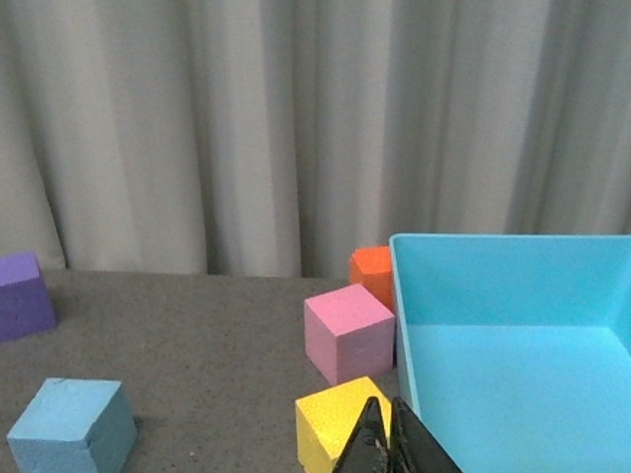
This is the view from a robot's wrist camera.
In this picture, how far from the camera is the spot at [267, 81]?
approx. 58 centimetres
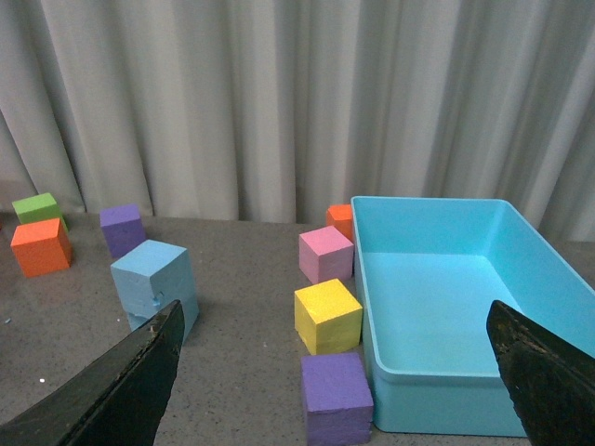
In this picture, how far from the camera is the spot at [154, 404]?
approx. 8 centimetres
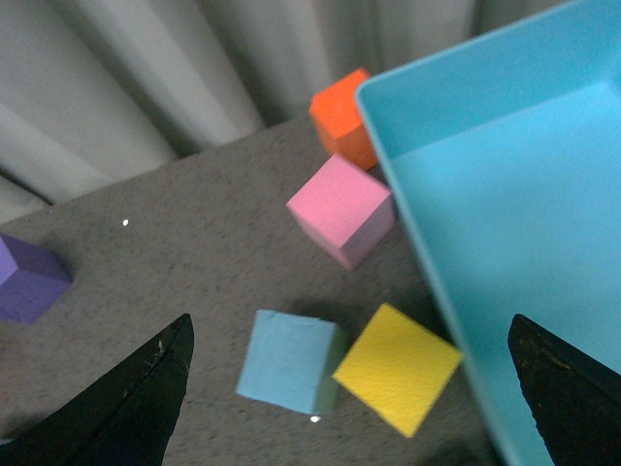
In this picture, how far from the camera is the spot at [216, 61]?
approx. 36 centimetres
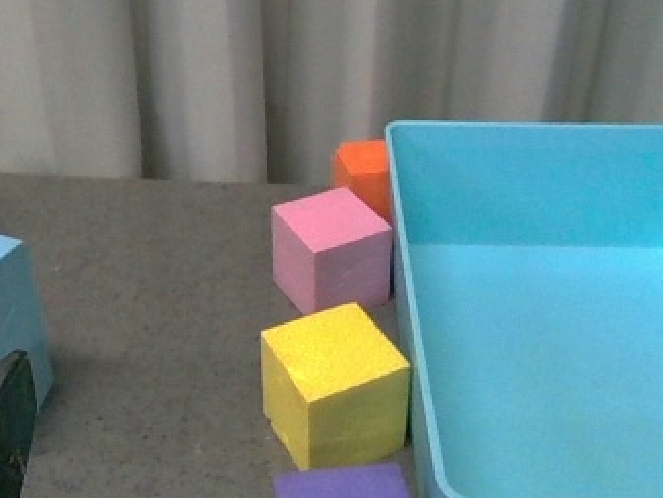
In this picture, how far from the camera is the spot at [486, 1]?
approx. 67 centimetres
